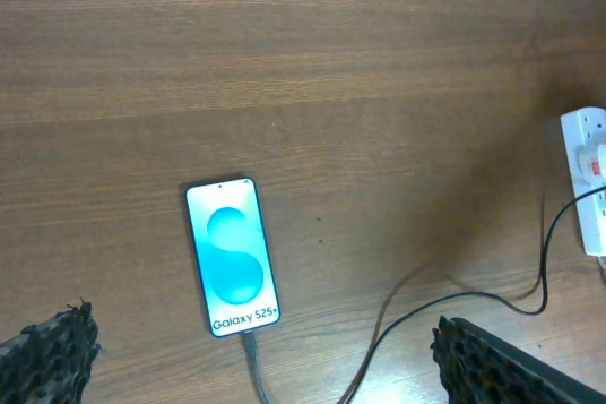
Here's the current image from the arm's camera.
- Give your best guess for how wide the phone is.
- 0.073 meters
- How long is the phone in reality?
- 0.157 meters
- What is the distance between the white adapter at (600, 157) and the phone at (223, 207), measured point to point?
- 0.488 meters
